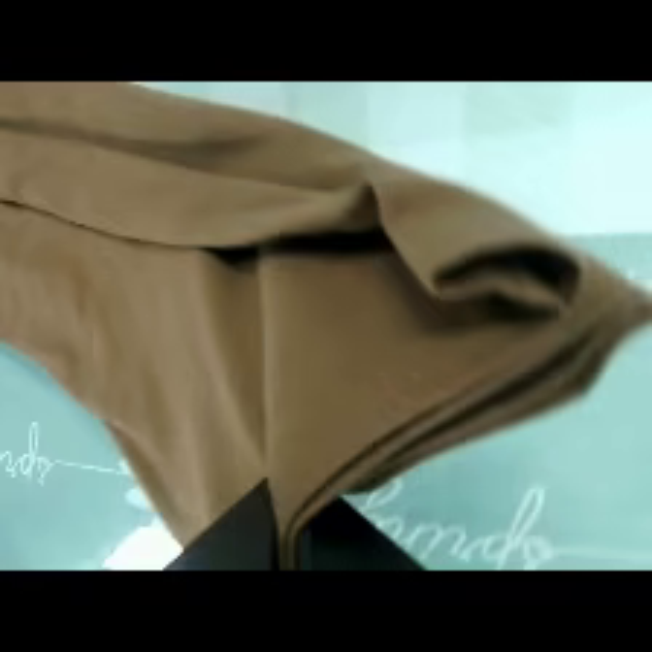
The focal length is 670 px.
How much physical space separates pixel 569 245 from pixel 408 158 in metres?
0.073

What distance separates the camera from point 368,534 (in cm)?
14.8

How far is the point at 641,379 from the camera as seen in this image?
25.8cm

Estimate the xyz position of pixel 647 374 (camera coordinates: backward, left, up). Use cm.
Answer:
(-25.6, -14.0, -0.5)

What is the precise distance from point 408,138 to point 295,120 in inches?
2.07

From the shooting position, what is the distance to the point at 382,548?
0.141m

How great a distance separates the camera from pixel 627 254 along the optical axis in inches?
9.70

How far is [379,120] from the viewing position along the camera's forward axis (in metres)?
0.280

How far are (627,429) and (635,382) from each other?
2.0 cm

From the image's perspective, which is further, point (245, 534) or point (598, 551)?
point (598, 551)

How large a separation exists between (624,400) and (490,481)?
68 millimetres

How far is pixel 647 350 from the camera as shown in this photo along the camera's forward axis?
0.255 m

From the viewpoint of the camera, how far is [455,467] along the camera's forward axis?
0.308m

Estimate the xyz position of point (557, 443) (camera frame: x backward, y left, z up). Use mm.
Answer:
(-282, -116, -34)

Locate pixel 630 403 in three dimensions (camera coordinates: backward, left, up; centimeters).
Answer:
(-26.3, -13.6, -1.6)

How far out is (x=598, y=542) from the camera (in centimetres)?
28.3

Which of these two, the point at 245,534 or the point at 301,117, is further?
the point at 301,117

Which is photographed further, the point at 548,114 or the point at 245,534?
the point at 548,114

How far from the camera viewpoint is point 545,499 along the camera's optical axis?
290mm

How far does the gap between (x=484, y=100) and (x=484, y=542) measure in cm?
19.2

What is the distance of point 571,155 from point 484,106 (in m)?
0.039
